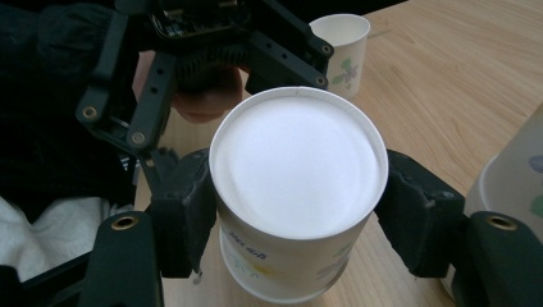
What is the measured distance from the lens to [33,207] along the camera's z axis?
0.28 m

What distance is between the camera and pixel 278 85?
0.16m

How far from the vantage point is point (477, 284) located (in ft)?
0.20

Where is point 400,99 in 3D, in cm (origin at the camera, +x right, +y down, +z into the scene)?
(15.0, -6.3, 32.1)

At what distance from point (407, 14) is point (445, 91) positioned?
202 millimetres

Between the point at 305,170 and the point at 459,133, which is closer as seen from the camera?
the point at 305,170

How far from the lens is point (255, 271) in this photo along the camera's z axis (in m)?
0.10

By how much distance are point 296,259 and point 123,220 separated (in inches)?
1.86

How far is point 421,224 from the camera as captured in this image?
71 mm

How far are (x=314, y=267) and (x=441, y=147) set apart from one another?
0.24 metres

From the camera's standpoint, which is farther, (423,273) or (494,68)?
(494,68)

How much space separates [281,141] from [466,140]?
0.25 m

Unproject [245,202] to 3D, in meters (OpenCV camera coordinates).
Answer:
(-0.007, 0.014, 0.080)

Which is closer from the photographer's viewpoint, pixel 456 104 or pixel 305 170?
pixel 305 170

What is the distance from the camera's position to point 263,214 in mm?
79

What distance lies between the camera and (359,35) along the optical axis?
312 mm

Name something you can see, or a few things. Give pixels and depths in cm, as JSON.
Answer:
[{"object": "cup", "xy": [297, 166], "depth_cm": 8.6}]

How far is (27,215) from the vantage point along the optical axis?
28.0 centimetres
